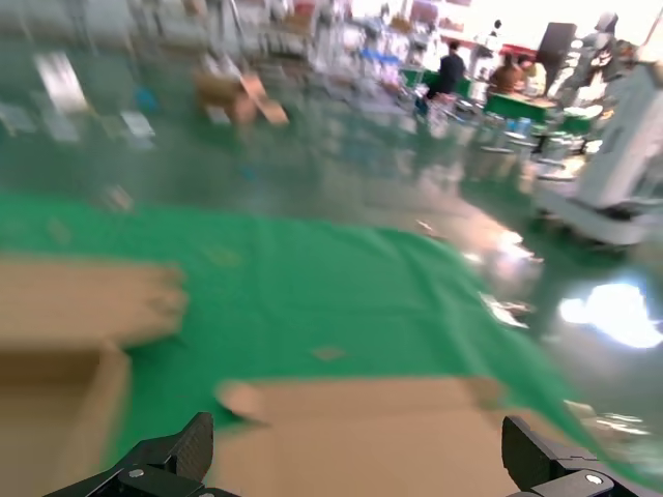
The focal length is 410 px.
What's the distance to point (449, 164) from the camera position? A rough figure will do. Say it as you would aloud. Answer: four hundred fifty-six centimetres
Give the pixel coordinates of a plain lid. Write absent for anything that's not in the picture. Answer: (352, 415)
